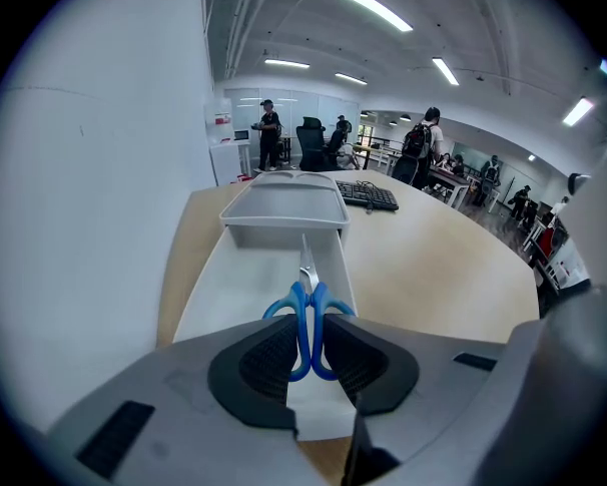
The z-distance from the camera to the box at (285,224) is 20 cm.
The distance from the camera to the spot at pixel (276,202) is 25 cm.
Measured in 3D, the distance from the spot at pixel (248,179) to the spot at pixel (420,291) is 150 cm.
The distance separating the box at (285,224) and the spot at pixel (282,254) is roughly 6 cm.
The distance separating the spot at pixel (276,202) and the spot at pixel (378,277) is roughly 21 cm.
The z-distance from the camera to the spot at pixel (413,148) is 135 cm.
